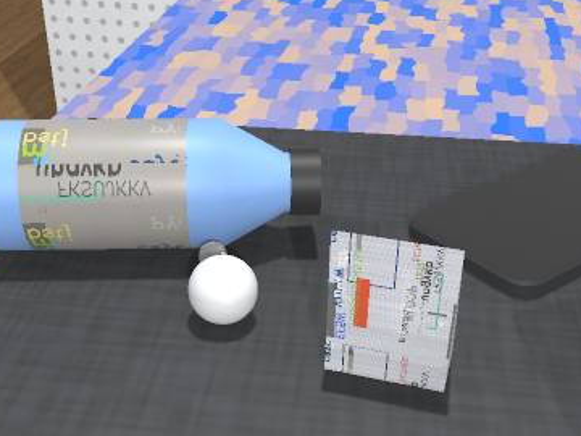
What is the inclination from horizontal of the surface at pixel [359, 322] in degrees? 90 degrees.
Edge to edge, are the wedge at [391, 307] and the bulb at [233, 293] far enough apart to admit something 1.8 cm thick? Yes.
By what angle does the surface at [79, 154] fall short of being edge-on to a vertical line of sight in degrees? 54 degrees.
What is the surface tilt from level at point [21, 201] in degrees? 76 degrees.
